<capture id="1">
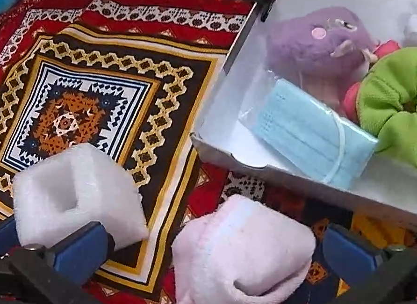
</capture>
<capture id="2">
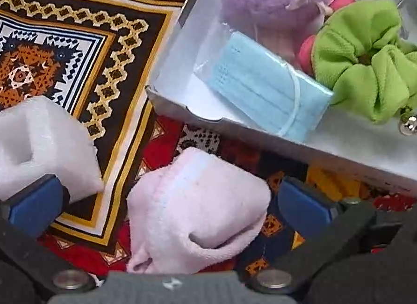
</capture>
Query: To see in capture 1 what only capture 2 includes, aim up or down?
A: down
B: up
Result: A
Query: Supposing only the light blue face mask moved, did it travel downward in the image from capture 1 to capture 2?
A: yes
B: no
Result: B
